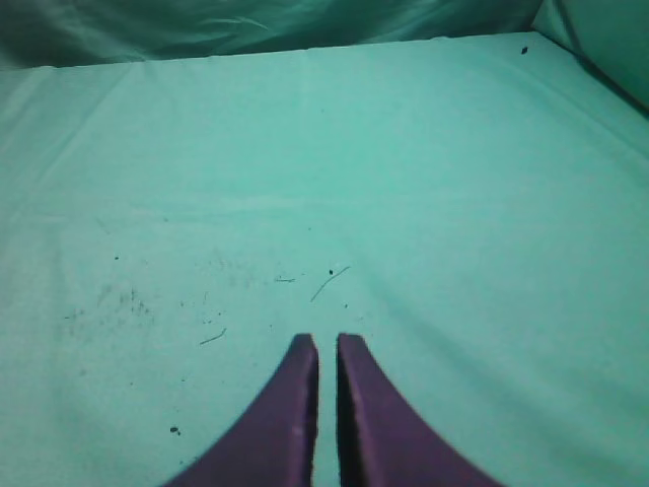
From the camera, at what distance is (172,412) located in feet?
0.860

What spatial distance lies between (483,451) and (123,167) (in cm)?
38.7

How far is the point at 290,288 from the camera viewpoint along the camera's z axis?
1.066 feet

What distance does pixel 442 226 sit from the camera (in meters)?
0.359

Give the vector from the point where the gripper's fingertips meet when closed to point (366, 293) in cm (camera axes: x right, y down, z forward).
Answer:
(2.6, 1.8, 19.4)

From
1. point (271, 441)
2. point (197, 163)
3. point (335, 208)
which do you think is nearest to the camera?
point (271, 441)

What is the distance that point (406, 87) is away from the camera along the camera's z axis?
0.550 m

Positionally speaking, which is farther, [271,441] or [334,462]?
[334,462]

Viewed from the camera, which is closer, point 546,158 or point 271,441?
point 271,441

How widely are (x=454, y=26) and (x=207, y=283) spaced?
0.530 meters

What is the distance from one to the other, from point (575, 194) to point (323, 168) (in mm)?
200

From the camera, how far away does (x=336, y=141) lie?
0.472 metres

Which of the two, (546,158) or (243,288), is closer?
(243,288)

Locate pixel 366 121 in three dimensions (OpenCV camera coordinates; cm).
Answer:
(4.0, -10.4, 49.9)

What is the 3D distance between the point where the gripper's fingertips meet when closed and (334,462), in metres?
0.142

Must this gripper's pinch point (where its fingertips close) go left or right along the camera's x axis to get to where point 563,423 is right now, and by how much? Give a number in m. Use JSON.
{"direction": "right", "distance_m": 0.114}

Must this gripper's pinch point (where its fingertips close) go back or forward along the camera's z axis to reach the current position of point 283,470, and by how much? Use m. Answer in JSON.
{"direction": "back", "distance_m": 0.055}

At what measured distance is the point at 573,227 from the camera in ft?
1.135

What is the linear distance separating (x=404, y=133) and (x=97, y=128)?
328 mm

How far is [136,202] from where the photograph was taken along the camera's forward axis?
16.51 inches

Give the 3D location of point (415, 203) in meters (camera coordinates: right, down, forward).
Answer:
(0.068, -0.017, 0.384)

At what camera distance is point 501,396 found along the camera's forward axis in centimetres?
25.3

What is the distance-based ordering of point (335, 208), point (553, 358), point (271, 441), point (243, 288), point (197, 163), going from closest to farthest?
point (271, 441) < point (553, 358) < point (243, 288) < point (335, 208) < point (197, 163)

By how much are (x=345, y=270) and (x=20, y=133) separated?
42.7cm

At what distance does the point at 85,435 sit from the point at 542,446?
0.224 metres

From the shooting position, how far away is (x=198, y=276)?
1.119 ft

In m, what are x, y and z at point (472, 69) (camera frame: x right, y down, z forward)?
(0.166, -0.179, 0.574)
